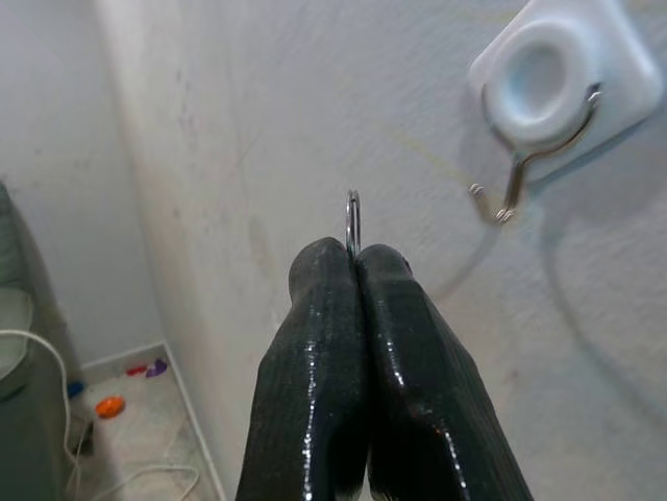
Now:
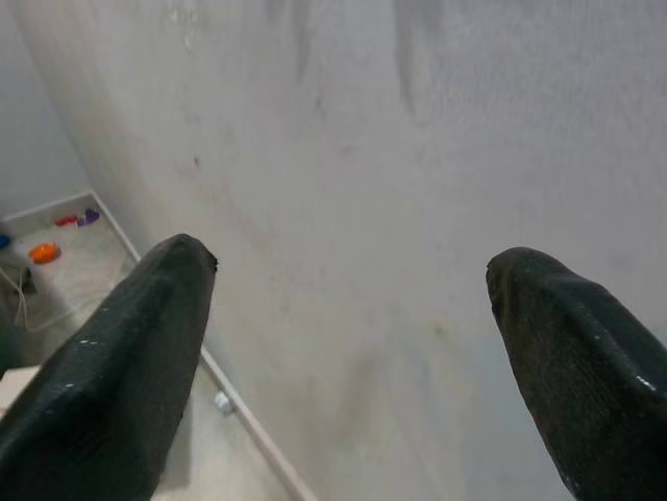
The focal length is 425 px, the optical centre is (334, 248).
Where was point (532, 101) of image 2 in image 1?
out of view
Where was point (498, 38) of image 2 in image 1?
out of view
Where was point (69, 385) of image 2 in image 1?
on the gripper
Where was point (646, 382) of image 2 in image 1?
on the gripper
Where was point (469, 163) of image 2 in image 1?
out of view
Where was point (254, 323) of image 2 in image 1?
out of view
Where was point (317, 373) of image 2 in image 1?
out of view
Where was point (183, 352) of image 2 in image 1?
on the gripper
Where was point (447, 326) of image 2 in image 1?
out of view
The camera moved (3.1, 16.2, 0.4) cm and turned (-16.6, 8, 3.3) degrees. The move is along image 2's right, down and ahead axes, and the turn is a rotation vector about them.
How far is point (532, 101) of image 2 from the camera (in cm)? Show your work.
Match in image 1: out of view, so can't triangulate
Estimated depth ≈ 15.4 cm
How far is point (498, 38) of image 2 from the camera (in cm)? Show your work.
Match in image 1: out of view, so can't triangulate
Estimated depth ≈ 15.4 cm
